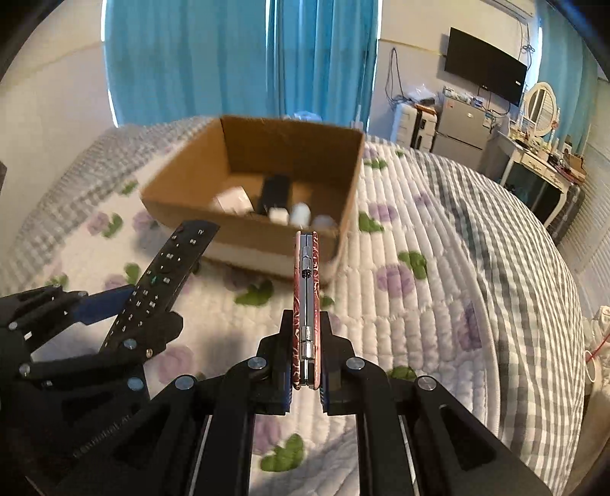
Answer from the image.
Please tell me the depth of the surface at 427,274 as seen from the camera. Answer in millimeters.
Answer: Estimated at 232 mm.
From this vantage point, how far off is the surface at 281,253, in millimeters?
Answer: That's 215 mm.
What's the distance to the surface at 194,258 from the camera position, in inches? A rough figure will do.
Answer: That's 6 in.
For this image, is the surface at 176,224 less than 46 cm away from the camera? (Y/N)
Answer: Y.
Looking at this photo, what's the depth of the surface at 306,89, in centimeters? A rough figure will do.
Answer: Its depth is about 176 cm.
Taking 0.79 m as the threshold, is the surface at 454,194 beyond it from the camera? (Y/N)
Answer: N.
